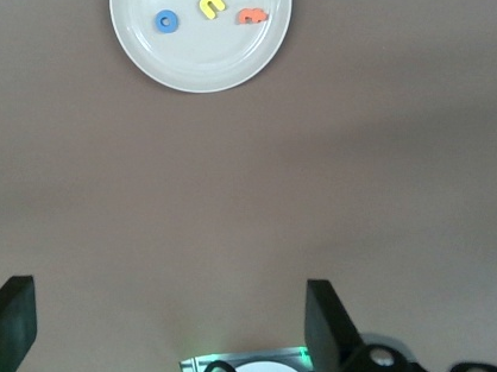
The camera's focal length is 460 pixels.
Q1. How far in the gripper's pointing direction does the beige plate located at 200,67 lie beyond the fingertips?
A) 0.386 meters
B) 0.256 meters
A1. A)

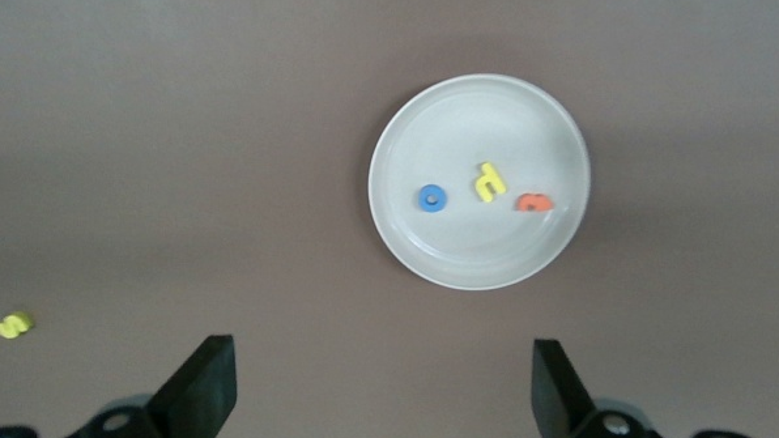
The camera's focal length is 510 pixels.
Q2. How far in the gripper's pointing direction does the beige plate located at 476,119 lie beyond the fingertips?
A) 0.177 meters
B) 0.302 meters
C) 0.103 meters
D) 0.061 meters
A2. B)

